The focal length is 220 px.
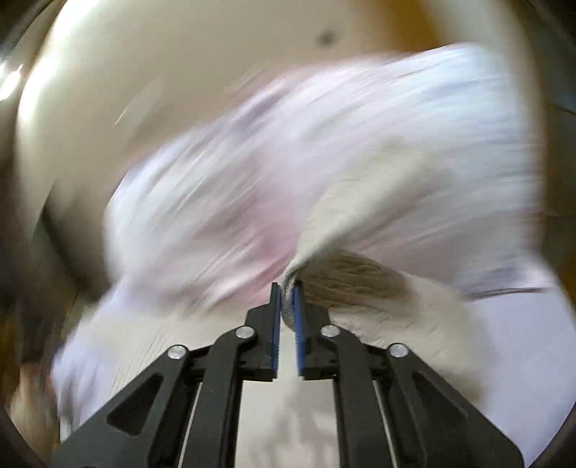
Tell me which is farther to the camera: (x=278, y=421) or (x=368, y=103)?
(x=368, y=103)

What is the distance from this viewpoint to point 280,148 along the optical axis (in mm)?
309

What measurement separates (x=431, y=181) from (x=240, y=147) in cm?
28.6

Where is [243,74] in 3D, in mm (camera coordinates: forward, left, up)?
(364, 91, 335)

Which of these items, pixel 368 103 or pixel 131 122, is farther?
pixel 131 122

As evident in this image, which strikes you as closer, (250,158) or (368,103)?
(368,103)

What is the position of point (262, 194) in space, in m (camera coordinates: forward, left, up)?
(0.349, 0.039, 0.066)

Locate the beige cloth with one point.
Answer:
[360,280]

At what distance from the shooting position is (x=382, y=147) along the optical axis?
228 mm

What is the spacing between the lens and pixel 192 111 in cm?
41.5

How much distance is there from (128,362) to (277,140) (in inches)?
20.14

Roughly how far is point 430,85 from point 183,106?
49.4 cm

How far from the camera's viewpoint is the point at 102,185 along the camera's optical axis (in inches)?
22.23

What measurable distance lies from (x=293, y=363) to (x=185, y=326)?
237 mm

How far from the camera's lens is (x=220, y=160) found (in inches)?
13.47

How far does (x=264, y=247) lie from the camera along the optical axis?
370 mm

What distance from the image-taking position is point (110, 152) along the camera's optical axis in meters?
0.498

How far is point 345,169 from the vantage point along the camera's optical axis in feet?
0.836
